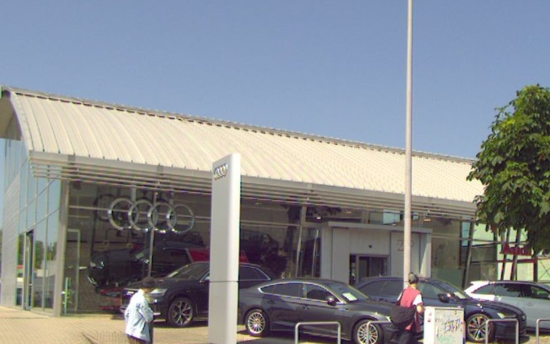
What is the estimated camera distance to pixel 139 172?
66.0 ft

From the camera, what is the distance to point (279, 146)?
25.3m

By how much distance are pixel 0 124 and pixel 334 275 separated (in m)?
24.3

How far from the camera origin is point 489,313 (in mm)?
14520

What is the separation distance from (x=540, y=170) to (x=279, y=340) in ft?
23.9

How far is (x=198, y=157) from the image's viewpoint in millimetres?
21501

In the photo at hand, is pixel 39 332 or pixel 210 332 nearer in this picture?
pixel 210 332

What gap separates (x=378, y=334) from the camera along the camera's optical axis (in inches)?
549

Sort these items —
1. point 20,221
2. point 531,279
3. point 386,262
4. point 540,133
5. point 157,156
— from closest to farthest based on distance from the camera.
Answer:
1. point 540,133
2. point 531,279
3. point 157,156
4. point 386,262
5. point 20,221

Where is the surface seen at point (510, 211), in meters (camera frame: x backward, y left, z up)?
(-16.05, -5.70, -0.91)

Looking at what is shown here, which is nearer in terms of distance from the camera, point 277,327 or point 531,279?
point 277,327

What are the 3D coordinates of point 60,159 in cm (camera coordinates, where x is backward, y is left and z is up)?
(-1871, 578, 27)

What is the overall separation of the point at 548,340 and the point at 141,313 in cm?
1021

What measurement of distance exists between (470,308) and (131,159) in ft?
33.7

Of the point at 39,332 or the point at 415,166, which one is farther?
the point at 415,166

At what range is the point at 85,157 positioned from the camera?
19188 millimetres

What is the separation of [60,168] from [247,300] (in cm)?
624

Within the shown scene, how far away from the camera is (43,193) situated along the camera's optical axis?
21.9m

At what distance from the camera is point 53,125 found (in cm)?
2072

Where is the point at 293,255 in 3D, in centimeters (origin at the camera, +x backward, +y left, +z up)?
(-2239, -63, -267)

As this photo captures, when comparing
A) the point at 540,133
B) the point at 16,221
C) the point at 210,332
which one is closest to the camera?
the point at 210,332

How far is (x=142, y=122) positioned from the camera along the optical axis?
77.2ft

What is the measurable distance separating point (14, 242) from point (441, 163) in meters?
19.1
